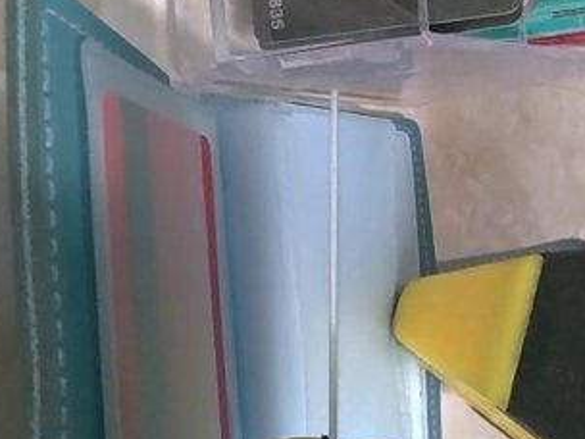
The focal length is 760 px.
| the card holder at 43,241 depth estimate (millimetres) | 85 |
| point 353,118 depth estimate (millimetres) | 171 |
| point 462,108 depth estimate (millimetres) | 249 |
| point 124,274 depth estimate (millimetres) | 101 |
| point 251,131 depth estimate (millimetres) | 145 |
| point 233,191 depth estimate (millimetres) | 145 |
